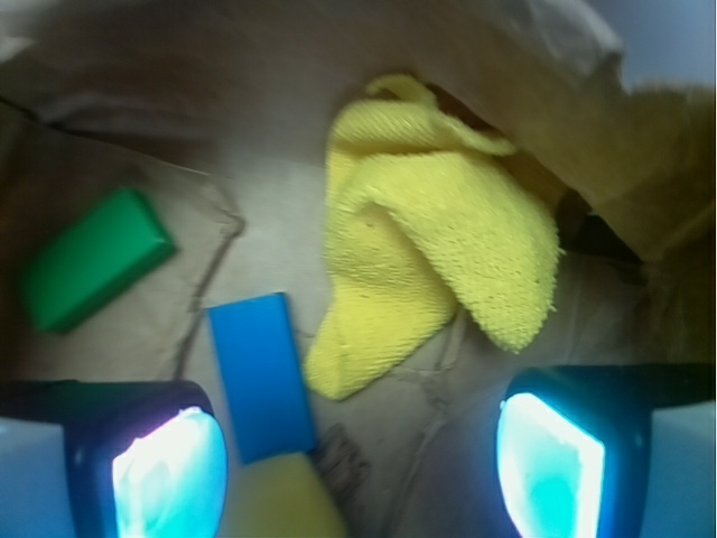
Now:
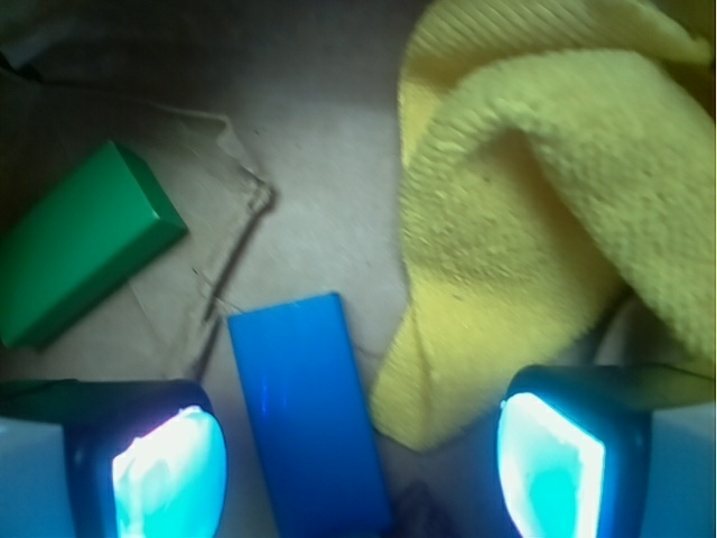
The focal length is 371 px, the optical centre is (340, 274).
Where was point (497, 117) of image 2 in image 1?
[365, 195]
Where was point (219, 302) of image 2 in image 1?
[202, 298]
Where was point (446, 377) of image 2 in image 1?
[354, 349]
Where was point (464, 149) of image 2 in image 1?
[351, 210]
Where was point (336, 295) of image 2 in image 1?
[282, 294]
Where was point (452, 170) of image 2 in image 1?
[346, 221]
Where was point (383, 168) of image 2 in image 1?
[318, 207]
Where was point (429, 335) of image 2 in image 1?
[344, 322]
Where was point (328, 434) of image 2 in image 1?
[274, 385]
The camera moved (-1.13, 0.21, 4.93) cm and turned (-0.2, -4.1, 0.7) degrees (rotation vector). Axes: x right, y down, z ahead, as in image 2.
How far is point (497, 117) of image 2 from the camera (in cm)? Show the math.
Same point in image 1: (365, 195)
Lens distortion: small
With the camera's turn undone = (365, 195) rotated by (0.2, 4.1, -0.7) degrees = (391, 193)
Shift in x = 391 - 497 = -106 px
Pixels from centre = 391 - 340 = 51 px
Depth = (focal length * move right - pixels from centre * move ahead) / shift = (371 * (-1.13) - 51 * 4.93) / (-106) = (-419.23 - 251.43) / (-106) = -670.66 / (-106) = 6.3 cm
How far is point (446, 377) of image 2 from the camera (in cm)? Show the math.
Same point in image 1: (354, 349)
Lens distortion: small
With the camera's turn undone = (354, 349) rotated by (0.2, 4.1, -0.7) degrees = (382, 348)
Shift in x = 382 - 446 = -64 px
Pixels from centre = 382 - 340 = 42 px
Depth = (focal length * move right - pixels from centre * move ahead) / shift = (371 * (-1.13) - 42 * 4.93) / (-64) = (-419.23 - 207.06) / (-64) = -626.29 / (-64) = 9.8 cm
